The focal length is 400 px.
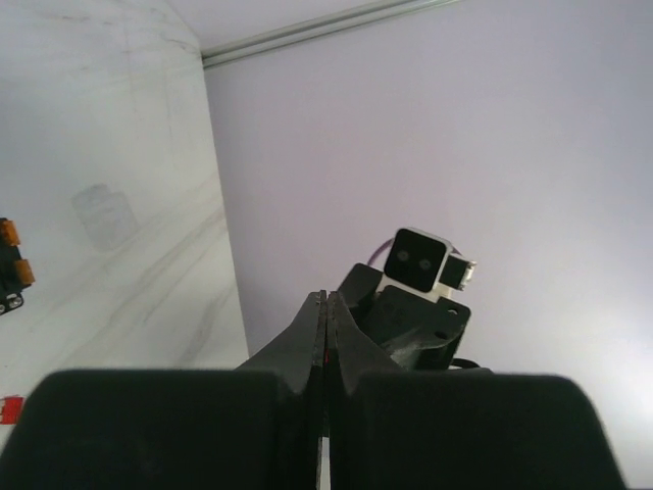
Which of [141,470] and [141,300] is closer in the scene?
[141,470]

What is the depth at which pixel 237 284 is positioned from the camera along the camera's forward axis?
80.4 cm

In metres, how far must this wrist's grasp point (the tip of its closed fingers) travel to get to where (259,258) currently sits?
0.666

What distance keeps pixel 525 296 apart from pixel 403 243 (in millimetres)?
554

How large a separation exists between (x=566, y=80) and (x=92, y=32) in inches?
30.57

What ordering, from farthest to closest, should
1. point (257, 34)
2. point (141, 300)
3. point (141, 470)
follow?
point (257, 34) → point (141, 300) → point (141, 470)

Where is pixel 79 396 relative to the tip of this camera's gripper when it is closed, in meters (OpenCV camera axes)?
(-0.014, -0.005, -0.117)

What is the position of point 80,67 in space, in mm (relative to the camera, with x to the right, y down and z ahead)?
(-276, -201, 443)

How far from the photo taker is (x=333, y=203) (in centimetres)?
79.7

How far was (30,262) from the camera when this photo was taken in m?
0.336

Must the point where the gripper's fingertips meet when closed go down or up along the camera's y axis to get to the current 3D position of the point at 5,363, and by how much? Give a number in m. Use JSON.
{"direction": "down", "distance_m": 0.071}

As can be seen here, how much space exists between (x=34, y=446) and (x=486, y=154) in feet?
2.690

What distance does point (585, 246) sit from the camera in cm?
73.0

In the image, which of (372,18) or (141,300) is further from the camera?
(372,18)

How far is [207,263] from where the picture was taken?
2.197 feet

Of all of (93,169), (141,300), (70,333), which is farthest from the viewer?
(141,300)

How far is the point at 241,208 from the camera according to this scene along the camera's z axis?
31.99 inches

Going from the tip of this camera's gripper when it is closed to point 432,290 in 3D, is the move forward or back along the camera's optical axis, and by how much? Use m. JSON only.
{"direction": "forward", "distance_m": 0.153}

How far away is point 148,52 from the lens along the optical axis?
23.74 inches

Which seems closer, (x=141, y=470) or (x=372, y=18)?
(x=141, y=470)

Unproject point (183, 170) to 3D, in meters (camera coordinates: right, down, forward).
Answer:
(-0.233, -0.123, 0.646)

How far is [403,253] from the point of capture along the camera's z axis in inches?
12.04

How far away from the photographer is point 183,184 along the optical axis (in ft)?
2.092

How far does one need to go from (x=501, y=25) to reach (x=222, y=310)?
0.745 metres

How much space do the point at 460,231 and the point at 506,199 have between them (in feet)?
0.339

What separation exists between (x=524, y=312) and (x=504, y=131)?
0.346 metres

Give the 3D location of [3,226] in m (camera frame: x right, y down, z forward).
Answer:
(-0.240, -0.015, 0.294)
